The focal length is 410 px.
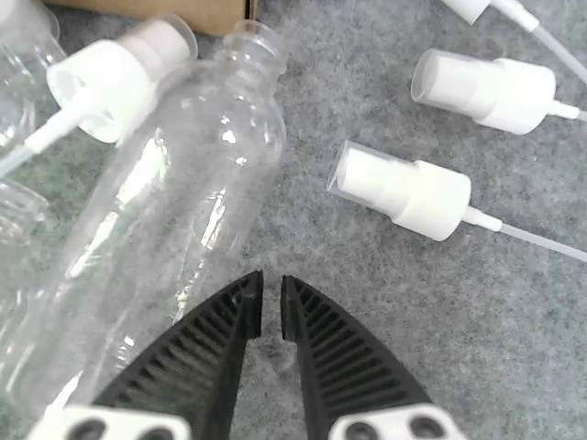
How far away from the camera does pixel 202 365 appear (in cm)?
9.2

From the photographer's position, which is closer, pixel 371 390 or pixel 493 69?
pixel 371 390

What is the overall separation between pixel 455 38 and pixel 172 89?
0.346 ft

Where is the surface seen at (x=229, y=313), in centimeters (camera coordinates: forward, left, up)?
(11.1, 1.9, -2.5)

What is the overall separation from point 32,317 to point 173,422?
8.5 centimetres

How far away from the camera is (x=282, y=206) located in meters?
0.143

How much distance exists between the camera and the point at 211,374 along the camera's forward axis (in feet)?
0.294

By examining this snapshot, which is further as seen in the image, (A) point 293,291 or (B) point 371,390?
(A) point 293,291

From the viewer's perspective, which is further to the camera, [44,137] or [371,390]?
[44,137]

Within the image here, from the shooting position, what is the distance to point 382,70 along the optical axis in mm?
152

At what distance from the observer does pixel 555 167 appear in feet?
0.517

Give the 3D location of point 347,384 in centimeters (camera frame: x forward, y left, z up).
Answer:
(9.1, -1.0, -3.6)

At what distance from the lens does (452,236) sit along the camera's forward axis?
150mm

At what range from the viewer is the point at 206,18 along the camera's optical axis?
0.453ft

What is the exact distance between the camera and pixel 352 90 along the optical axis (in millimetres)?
150

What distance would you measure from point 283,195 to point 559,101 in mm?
114

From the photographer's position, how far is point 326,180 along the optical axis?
14.6 cm

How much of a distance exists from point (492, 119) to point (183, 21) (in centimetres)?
11.0

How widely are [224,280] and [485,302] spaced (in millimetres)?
93

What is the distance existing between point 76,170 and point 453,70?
0.128 meters

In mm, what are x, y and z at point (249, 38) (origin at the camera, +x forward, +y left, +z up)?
(144, 18, 63)
